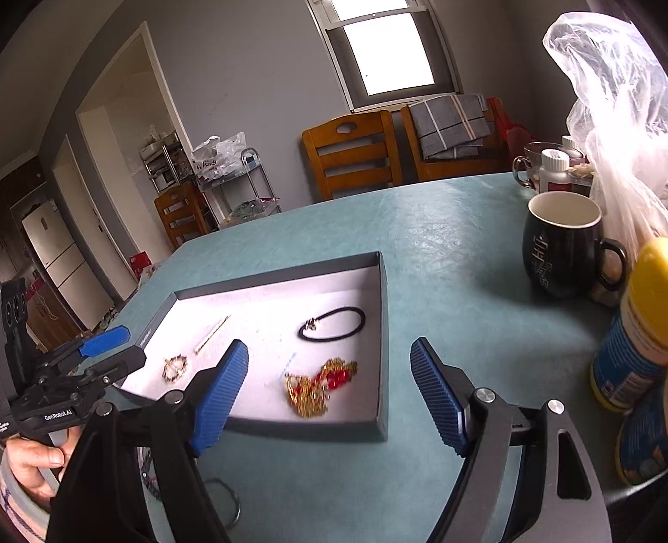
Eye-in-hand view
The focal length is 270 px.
range to the spot at pixel (316, 171)	1.18 meters.
the spot at pixel (221, 80) depth	1.01 meters.
less depth (the spot at pixel (515, 259) vs the spot at pixel (380, 93))	The spot at pixel (515, 259).
depth reading for the spot at pixel (226, 435)	0.18 meters.
the spot at pixel (448, 253) depth	0.29 meters.
